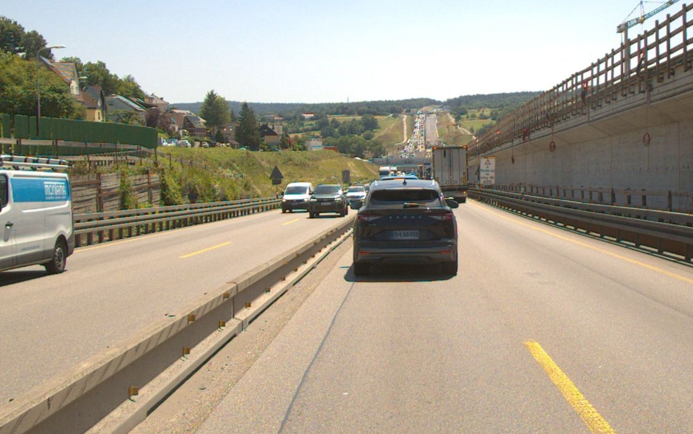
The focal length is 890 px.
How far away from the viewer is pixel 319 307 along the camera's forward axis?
37.9ft

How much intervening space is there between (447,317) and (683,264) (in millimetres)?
8238

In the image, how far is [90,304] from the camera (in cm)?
1287

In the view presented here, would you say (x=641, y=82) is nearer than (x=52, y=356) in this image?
No

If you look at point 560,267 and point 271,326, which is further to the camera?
point 560,267

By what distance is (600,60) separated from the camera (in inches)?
1405

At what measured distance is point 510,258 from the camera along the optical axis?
1874cm

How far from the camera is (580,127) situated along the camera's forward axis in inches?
1616

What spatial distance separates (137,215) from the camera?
3371cm

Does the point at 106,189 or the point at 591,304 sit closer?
the point at 591,304

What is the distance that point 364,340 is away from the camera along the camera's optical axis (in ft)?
29.7

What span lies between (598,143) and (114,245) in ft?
76.3

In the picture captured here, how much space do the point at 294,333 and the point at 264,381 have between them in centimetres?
232

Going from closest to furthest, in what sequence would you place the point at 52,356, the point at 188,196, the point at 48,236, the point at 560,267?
the point at 52,356, the point at 560,267, the point at 48,236, the point at 188,196

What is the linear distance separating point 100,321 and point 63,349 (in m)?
1.78

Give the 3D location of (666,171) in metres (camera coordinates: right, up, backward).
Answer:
(11.14, 1.50, -30.23)

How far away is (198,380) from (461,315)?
13.9ft

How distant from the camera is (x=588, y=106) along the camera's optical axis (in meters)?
38.7

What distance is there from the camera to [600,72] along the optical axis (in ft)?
117

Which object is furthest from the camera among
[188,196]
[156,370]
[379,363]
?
[188,196]

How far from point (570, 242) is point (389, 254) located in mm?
10396

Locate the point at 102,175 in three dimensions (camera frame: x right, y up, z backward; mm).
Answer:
(-8699, 1420, -32777)

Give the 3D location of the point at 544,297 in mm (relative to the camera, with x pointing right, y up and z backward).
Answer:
(2730, -1060, -12190)
